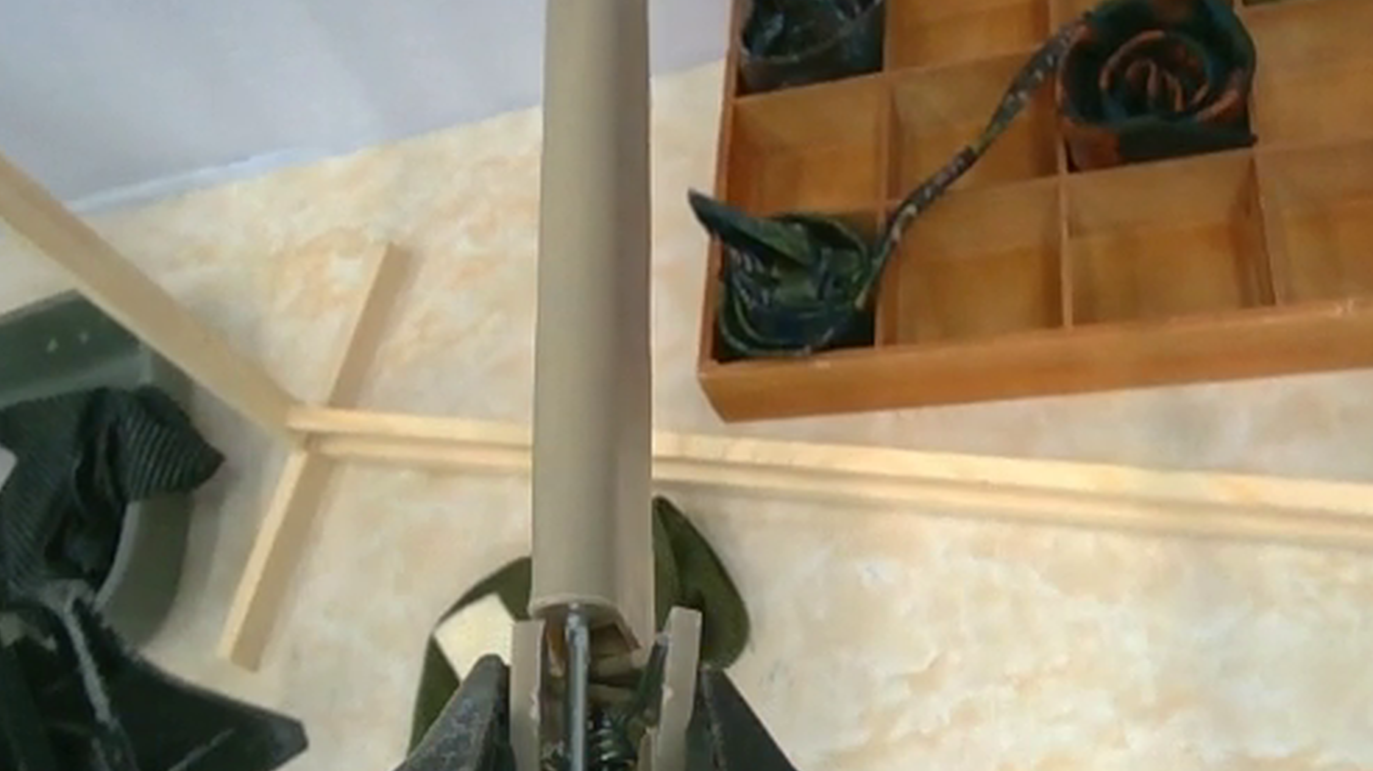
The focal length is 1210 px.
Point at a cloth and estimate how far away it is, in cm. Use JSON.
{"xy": [1165, 54], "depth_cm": 57.1}
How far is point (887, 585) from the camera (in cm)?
56.3
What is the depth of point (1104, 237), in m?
0.591
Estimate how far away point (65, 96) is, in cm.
80.4
